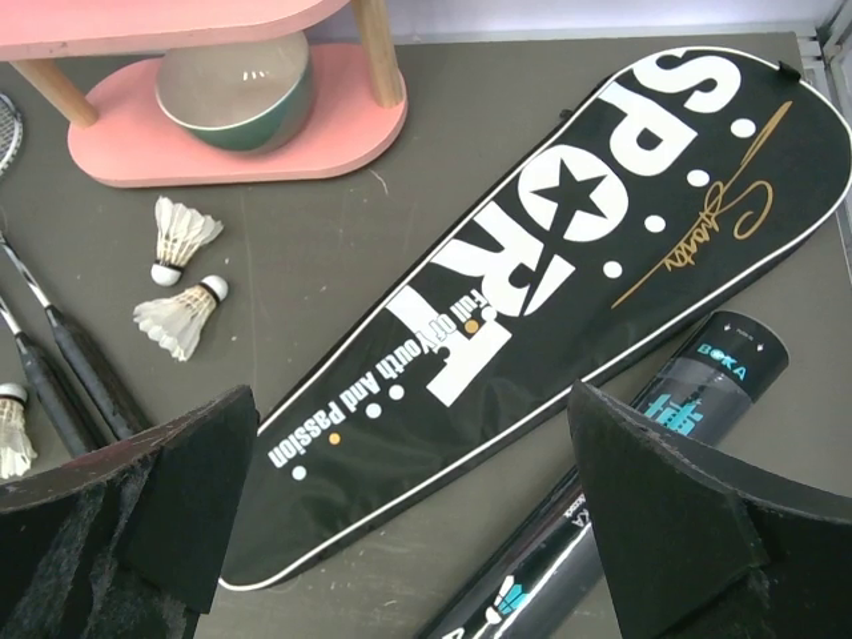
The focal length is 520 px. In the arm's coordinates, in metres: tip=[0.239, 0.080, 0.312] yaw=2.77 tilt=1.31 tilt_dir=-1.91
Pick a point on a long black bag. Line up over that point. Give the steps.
Long black bag: pixel (533, 294)
Spot straight below the gripper: (466, 503)
Error right in the picture ≈ 0.066 m
Error up in the picture ≈ 0.173 m
Picture right, in the arm's axes = (cos(yaw), sin(yaw)) = (cos(2.77), sin(2.77)) = (-0.932, 0.363)
Picture up, in the arm's axes = (-sin(yaw), cos(yaw)) = (-0.363, -0.932)
Move = error right * picture right + error up * picture up = 0.066 * (-0.932, 0.363) + 0.173 * (-0.363, -0.932) = (-0.124, -0.137) m
Target = tip + move = (0.239, 0.080) + (-0.124, -0.137) = (0.115, -0.057) m
Distance to move = sqrt((-0.124)^2 + (-0.137)^2) = 0.185 m
Already lined up (within 0.02 m)? 0.185 >= 0.02, so no
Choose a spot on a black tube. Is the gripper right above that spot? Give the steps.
Black tube: pixel (706, 380)
Spot straight below the gripper: (466, 503)
Error right in the picture ≈ 0.179 m
Error up in the picture ≈ 0.076 m
Picture right, in the arm's axes = (cos(yaw), sin(yaw)) = (cos(2.77), sin(2.77)) = (-0.932, 0.363)
Picture up, in the arm's axes = (-sin(yaw), cos(yaw)) = (-0.363, -0.932)
Move = error right * picture right + error up * picture up = 0.179 * (-0.932, 0.363) + 0.076 * (-0.363, -0.932) = (-0.194, -0.006) m
Target = tip + move = (0.239, 0.080) + (-0.194, -0.006) = (0.045, 0.074) m
Distance to move = sqrt((-0.194)^2 + (-0.006)^2) = 0.194 m
Lined up (within 0.02 m)? 0.194 >= 0.02, so no
